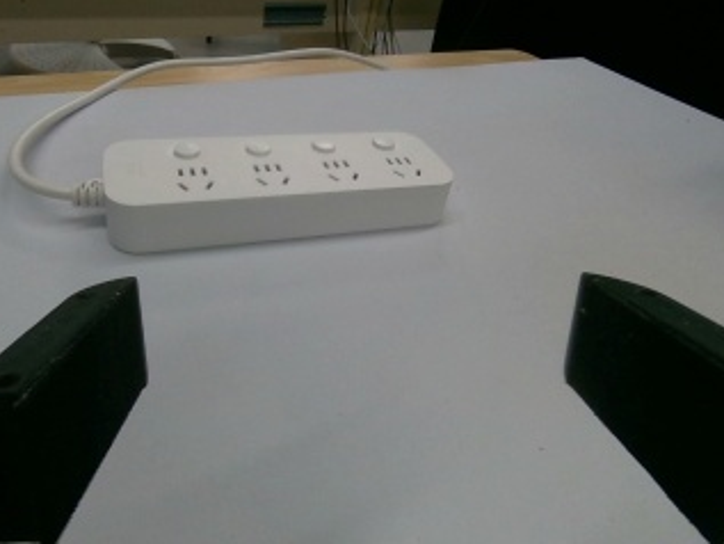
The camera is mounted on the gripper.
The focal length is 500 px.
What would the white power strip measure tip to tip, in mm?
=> 191 mm
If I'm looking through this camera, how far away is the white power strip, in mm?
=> 254 mm
